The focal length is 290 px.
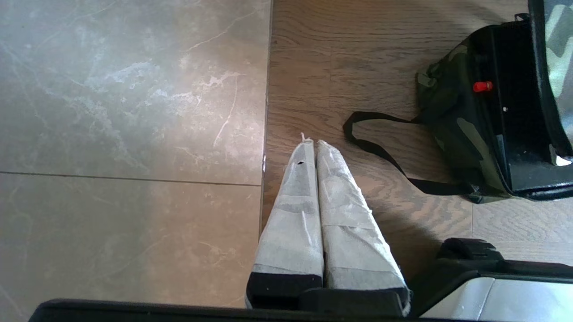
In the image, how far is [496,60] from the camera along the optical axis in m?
0.45

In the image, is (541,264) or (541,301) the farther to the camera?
(541,264)

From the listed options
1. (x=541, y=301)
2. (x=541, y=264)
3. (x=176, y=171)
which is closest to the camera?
(x=541, y=301)

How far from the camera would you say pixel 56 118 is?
1.934ft

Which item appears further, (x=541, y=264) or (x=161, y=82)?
(x=161, y=82)

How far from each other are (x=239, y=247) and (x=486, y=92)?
20.29 inches

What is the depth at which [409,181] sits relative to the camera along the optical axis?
592mm

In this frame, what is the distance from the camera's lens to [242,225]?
1.904 feet

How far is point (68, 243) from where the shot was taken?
0.58m

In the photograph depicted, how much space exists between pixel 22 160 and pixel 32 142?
0.143 feet

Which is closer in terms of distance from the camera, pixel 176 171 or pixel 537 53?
pixel 537 53

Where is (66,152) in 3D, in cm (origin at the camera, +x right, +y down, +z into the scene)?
(-46.3, -3.2, 58.7)

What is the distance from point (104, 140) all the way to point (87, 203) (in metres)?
0.13

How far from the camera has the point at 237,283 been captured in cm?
57.0

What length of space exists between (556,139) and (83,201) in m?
0.83

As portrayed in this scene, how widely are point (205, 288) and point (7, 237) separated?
0.43 metres

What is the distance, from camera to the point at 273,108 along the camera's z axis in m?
0.60

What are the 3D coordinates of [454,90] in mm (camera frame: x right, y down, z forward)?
(285, -133, 491)

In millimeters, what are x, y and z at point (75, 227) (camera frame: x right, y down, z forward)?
(-439, 123, 584)

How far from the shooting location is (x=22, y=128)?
0.59m

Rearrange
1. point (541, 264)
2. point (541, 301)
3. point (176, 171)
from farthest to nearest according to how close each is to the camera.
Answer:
point (176, 171) > point (541, 264) > point (541, 301)

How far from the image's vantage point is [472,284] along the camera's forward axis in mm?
339

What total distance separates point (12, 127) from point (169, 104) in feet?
1.10
